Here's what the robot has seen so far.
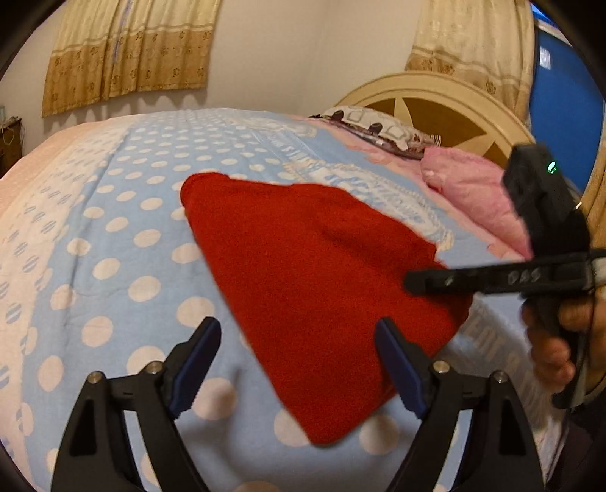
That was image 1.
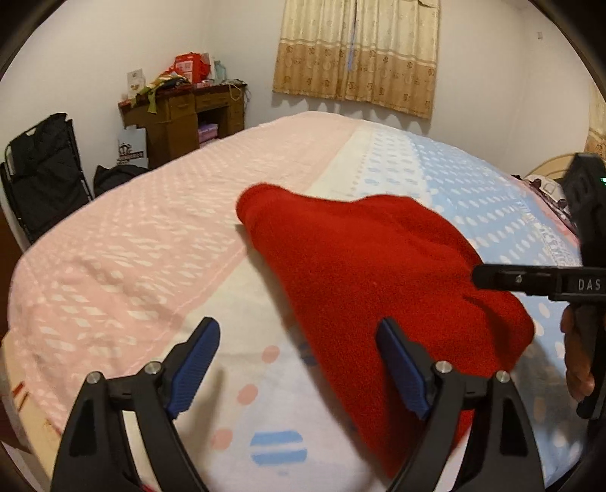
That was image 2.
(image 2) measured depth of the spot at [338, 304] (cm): 11.9
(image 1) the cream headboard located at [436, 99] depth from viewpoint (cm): 84.4
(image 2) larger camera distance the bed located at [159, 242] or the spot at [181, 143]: spot at [181, 143]
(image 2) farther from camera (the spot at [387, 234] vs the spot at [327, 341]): spot at [387, 234]
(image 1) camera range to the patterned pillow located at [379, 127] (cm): 89.9
